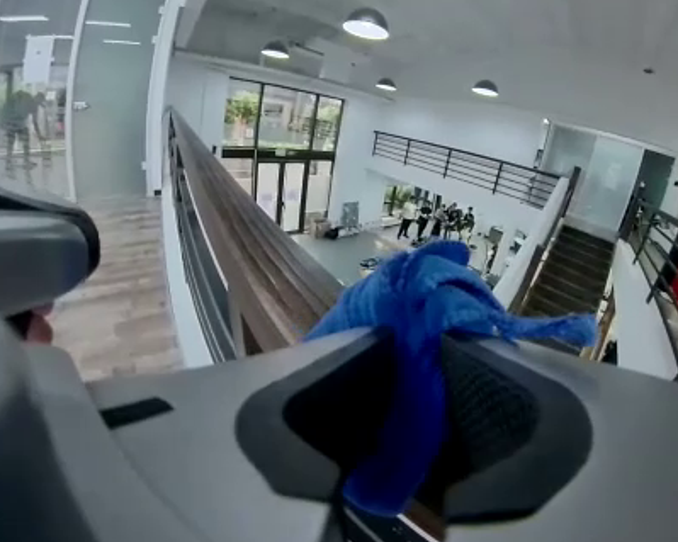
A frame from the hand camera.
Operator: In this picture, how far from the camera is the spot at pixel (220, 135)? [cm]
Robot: Approx. 575.8 cm.
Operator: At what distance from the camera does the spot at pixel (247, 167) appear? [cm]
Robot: Approx. 678.2 cm.
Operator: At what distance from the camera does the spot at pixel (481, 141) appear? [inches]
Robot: Approx. 210.4 in.
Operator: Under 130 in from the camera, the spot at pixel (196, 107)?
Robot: No.
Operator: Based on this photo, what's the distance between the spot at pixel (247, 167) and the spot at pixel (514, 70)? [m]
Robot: Approx. 7.238 m.
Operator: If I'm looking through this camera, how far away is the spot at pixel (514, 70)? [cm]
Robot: Approx. 349.3 cm.
